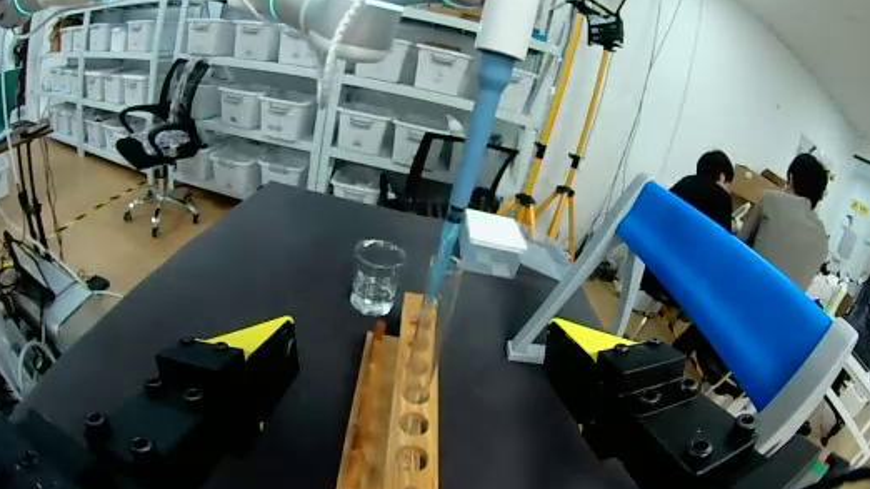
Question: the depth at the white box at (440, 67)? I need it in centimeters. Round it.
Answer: 174 cm.

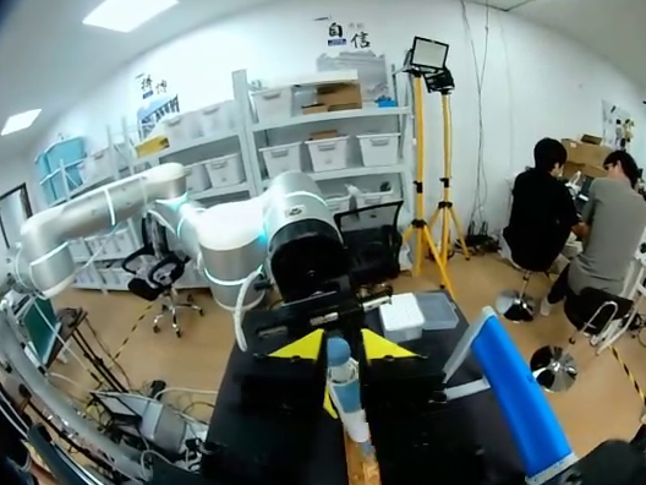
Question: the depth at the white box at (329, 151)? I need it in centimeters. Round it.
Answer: 170 cm.

